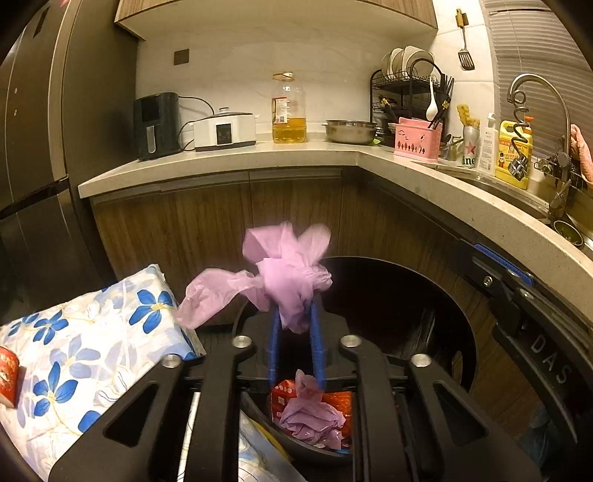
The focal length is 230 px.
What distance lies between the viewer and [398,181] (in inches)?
18.44

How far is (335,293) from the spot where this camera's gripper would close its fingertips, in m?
0.179

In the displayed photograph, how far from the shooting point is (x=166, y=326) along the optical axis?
272mm

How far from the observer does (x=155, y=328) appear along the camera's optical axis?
0.264m

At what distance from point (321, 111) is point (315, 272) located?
121.4 cm

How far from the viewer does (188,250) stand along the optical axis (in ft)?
2.415

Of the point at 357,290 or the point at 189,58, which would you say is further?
the point at 189,58

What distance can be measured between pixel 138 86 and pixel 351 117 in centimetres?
122.3

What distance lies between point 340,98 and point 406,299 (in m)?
1.183

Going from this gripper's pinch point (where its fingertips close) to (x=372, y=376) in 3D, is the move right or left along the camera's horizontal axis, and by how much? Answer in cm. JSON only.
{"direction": "right", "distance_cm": 2.4}

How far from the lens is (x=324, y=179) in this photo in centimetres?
71.0

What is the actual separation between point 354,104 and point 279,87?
1.598 feet

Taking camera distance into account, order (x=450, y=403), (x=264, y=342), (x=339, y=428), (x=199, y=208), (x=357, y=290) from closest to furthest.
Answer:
1. (x=450, y=403)
2. (x=264, y=342)
3. (x=339, y=428)
4. (x=357, y=290)
5. (x=199, y=208)

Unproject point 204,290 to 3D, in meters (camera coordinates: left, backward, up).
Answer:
(0.052, -0.122, -0.028)

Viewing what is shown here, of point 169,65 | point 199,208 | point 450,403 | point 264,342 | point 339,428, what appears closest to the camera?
point 450,403

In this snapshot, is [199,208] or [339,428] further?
[199,208]

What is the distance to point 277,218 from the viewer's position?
2.439ft

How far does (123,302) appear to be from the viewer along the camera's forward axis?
0.301m

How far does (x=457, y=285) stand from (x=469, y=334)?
0.734ft

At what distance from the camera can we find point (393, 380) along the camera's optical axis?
0.063 meters

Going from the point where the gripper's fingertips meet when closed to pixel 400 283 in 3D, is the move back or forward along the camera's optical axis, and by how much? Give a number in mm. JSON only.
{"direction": "forward", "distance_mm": 132}

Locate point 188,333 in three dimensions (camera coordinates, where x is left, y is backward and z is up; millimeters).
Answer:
(154, -286, -131)

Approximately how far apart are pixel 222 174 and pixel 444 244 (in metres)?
0.610

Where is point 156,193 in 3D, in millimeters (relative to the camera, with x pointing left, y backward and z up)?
(441, -624, 157)

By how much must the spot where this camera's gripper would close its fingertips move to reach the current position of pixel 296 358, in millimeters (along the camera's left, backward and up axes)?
(-2, -169, -131)

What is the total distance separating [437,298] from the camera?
219 millimetres

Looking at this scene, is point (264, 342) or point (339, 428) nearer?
point (264, 342)
